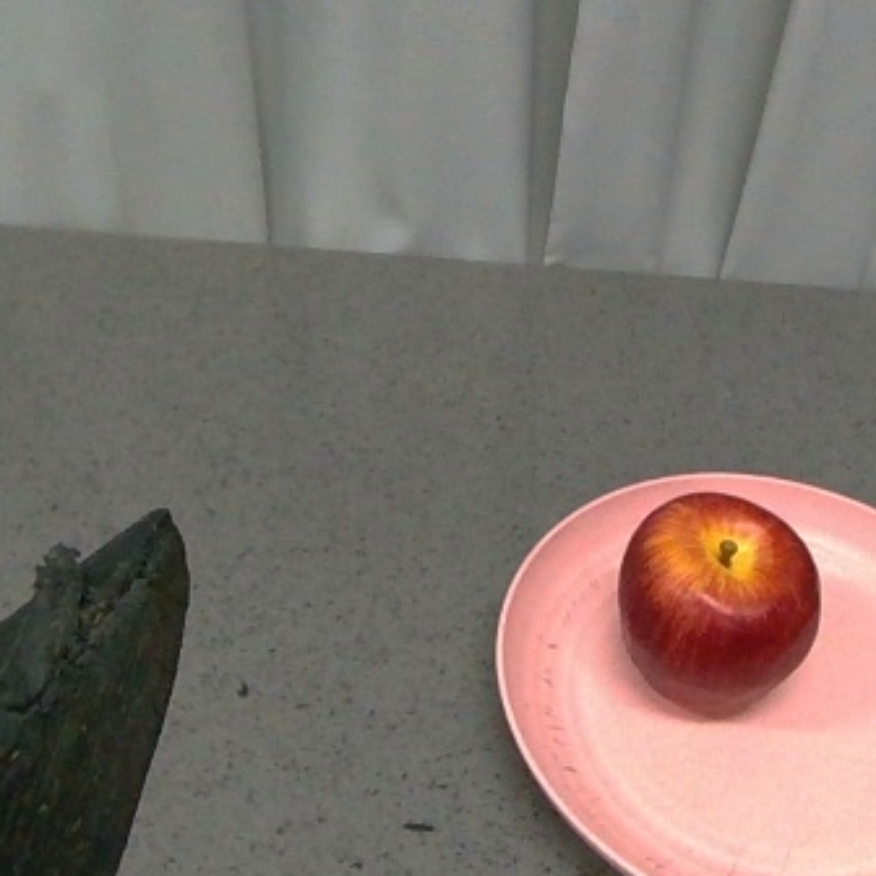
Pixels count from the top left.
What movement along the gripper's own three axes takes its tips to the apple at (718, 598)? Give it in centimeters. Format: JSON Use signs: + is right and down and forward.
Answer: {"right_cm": 6.6, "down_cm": 20.4, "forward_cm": 21.3}
